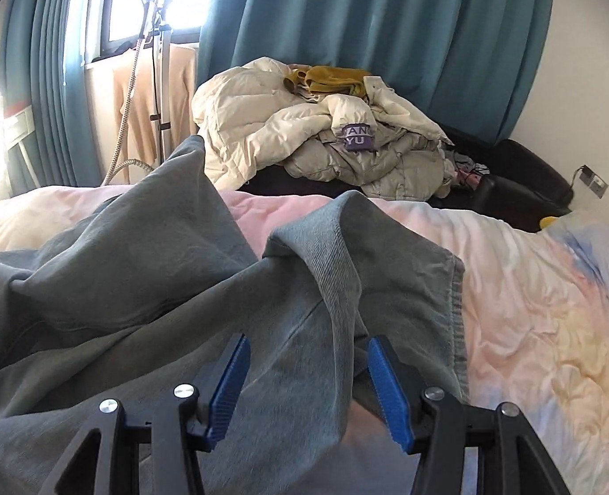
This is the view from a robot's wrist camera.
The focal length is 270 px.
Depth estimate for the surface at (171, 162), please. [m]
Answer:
0.204
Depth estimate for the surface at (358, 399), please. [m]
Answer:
0.188
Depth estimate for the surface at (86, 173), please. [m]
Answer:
1.085
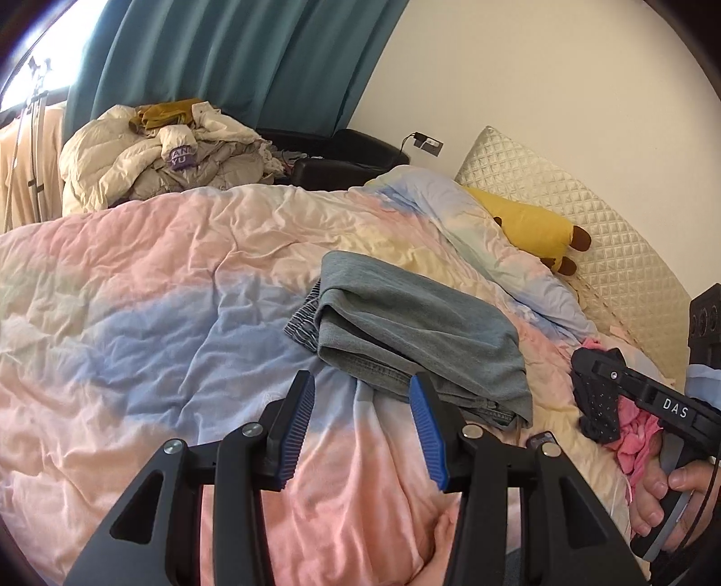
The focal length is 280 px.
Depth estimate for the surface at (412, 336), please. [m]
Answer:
0.317
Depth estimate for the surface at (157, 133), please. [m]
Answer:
0.632
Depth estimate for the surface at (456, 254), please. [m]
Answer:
0.773
